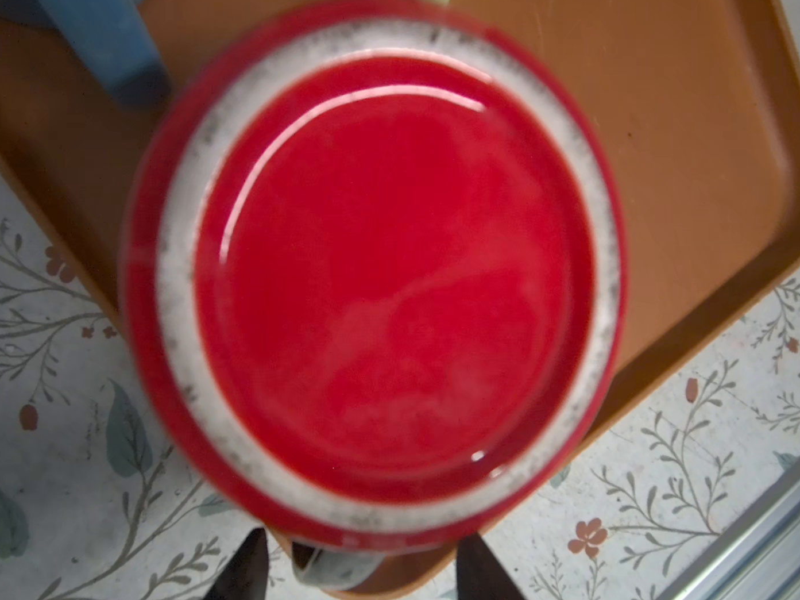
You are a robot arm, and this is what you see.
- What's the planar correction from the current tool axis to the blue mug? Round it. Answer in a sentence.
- Go 0.05 metres to the left and 0.11 metres up.
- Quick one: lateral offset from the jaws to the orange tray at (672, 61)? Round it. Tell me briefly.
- Should be 0.13 metres to the right.
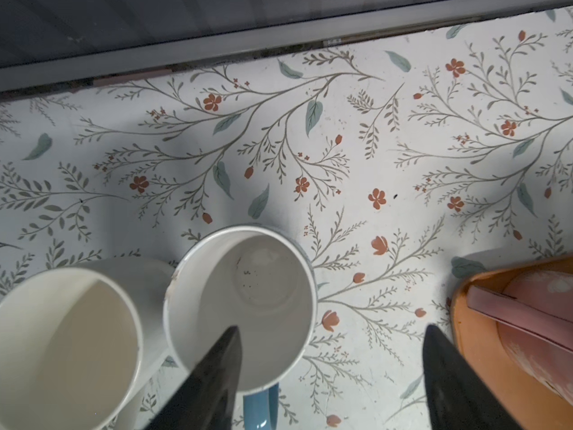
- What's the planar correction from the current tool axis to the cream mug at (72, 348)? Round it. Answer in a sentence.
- Go 0.16 metres to the left and 0.09 metres down.
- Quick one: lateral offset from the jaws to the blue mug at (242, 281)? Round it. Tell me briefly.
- Should be 0.07 metres to the left.
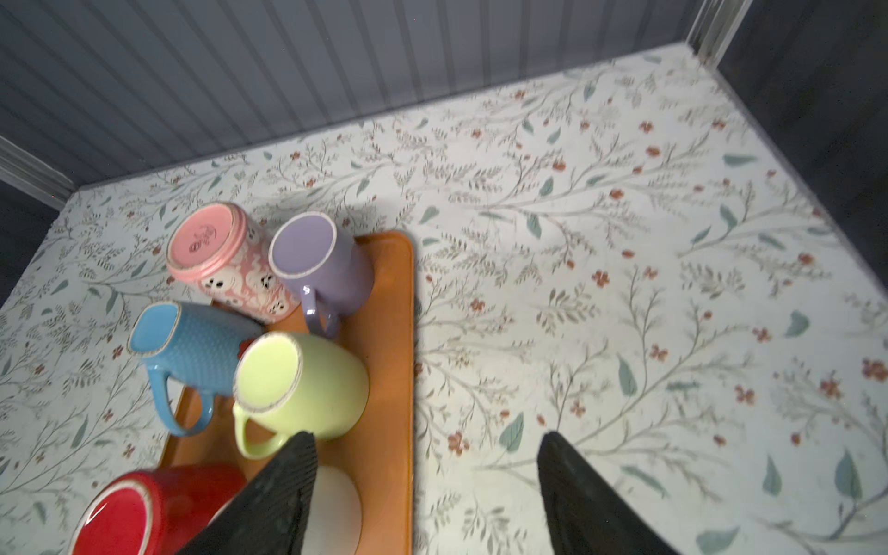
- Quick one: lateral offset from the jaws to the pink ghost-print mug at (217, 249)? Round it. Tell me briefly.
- Should be 0.19 metres to the left.
